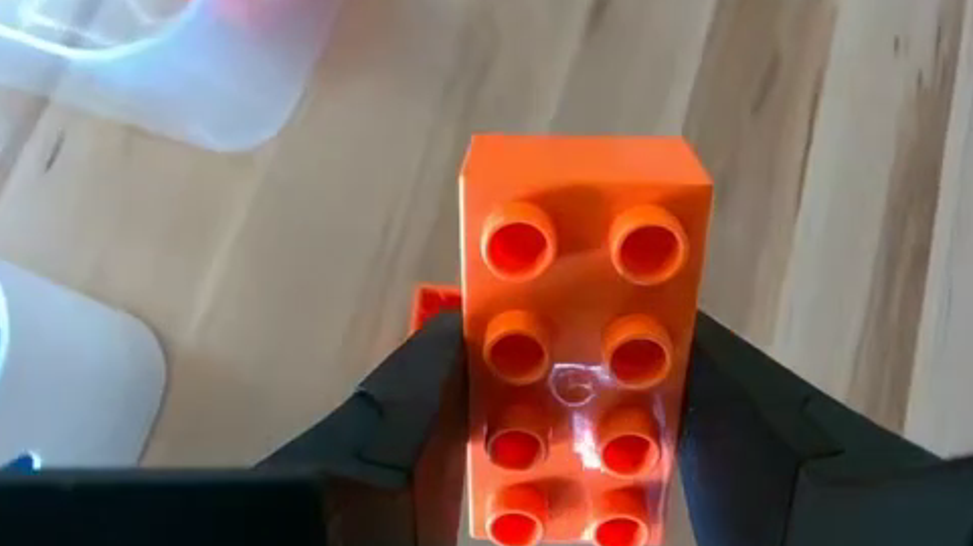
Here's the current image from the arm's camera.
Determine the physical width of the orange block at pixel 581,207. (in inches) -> 1.2 inches
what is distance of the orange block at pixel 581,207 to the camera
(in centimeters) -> 8.0 centimeters
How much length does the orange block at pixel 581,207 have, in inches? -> 2.4 inches
